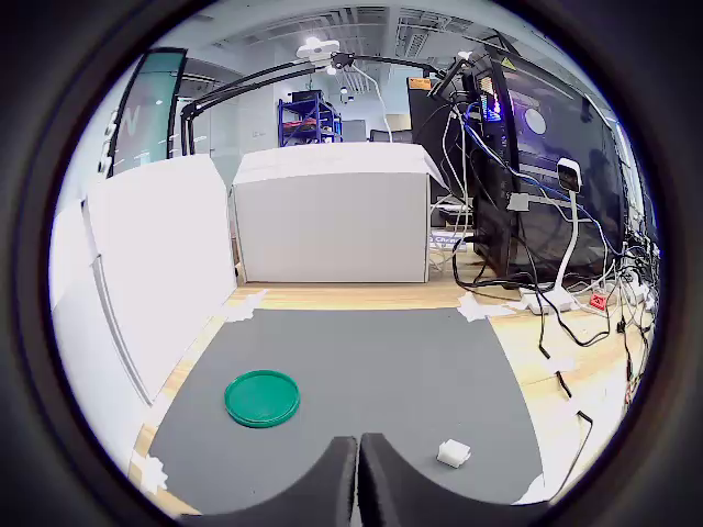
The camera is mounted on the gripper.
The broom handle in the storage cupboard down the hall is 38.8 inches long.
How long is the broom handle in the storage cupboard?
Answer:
The broom handle is 38.8 inches long.
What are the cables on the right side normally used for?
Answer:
They are normally used to carry power or data between devices.
distance the point at (569, 327) and the point at (234, 193)
(in cm) Number only.
Answer:
61.1
What depth does the camera see the point at (200, 354) at (cm)? Number only.
Answer:
36.0
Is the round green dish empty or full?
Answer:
Empty
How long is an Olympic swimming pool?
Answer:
50 metres
Give an estimate of the distance between the round green lid at (263, 396) and the spot at (453, 453). (in cm) Number only.
Answer:
20.2
Tell me the depth offset from the spot at (453, 453) to the round green lid at (263, 396). (in cm) Number only.
Answer:
10.0
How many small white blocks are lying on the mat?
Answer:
There is one small white block on the mat.
